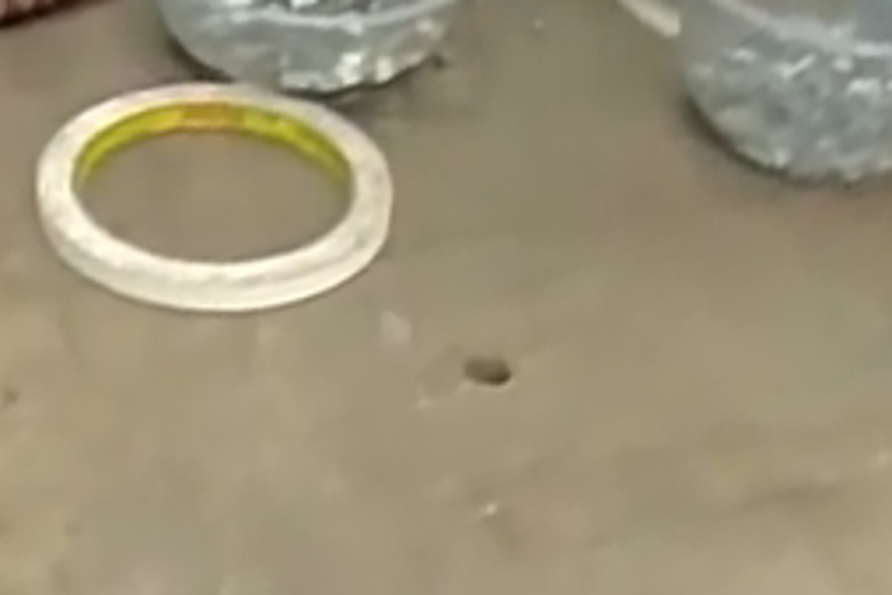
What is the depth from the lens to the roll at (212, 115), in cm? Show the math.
Edges: (34, 192), (393, 192)
Real size parallel to the image plane ≈ 10.3 cm
Apparent size = 393 − 34 = 359 px
Focal length ≈ 1980 px
Depth = focal length × real size / apparent size = 1980 × 10.3 / 359 = 56.8 cm
